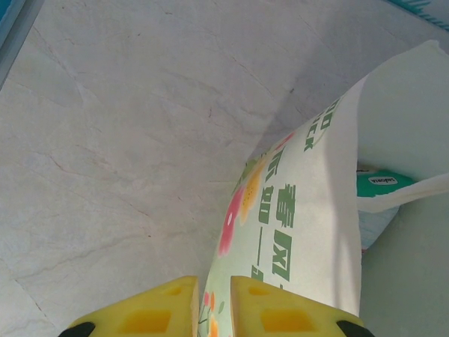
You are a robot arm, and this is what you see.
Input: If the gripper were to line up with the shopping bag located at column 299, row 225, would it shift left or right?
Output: I'm going with right.
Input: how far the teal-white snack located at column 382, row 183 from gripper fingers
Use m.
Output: Approximately 0.188 meters.
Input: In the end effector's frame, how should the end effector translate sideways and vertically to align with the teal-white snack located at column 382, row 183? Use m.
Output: The gripper should go 0.130 meters right and 0.028 meters down.
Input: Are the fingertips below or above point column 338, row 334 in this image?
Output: In the image, the fingertips are above point column 338, row 334.
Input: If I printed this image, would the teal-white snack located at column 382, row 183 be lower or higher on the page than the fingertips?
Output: In the image, the teal-white snack located at column 382, row 183 appears higher than the fingertips.
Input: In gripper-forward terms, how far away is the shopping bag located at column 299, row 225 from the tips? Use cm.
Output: 3.1 centimeters from the fingertips.
